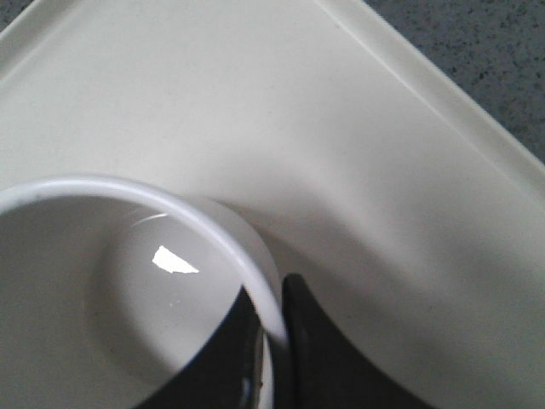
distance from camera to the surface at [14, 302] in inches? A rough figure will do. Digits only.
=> 5
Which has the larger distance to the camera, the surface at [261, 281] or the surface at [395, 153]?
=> surface at [395, 153]
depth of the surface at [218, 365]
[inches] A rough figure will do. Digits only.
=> 3
